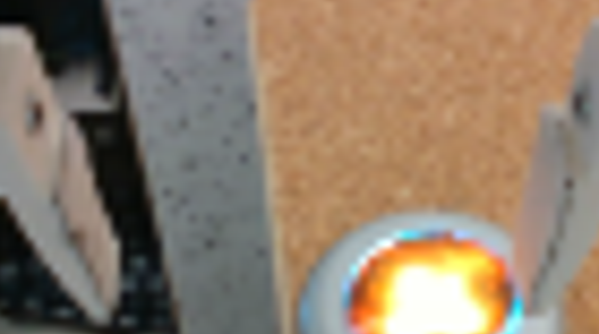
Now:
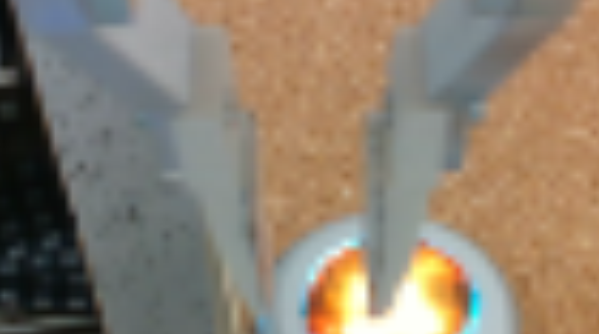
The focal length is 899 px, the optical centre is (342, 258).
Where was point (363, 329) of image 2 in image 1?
[404, 322]
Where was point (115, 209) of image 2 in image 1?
[199, 235]
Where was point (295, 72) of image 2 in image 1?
[359, 81]
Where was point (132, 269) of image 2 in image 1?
[213, 292]
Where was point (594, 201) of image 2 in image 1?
out of view
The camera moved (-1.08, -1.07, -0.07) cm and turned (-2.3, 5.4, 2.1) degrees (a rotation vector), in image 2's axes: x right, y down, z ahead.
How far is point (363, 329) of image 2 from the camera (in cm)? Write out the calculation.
In image 1: (404, 322)
Lens distortion: small
Without the rotation = (404, 322) rotated by (2.3, -5.4, -2.1) degrees = (321, 285)
Parallax in y = 285 - 329 = -44 px
Pixels from centre = 285 - 258 = 27 px
Depth = (focal length · move down - pixels from centre · move ahead) / parallax = (899 · (-1.07) - 27 · (-0.07)) / (-44) = (-961.93 - (-1.89)) / (-44) = -960.04 / (-44) = 21.8 cm
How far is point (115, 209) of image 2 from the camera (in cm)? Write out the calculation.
In image 1: (199, 235)
Lens distortion: small
Without the rotation = (199, 235) rotated by (2.3, -5.4, -2.1) degrees = (109, 205)
Parallax in x = 109 - 115 = -6 px, too small to triangulate
Estimated depth ≈ 125.7 cm
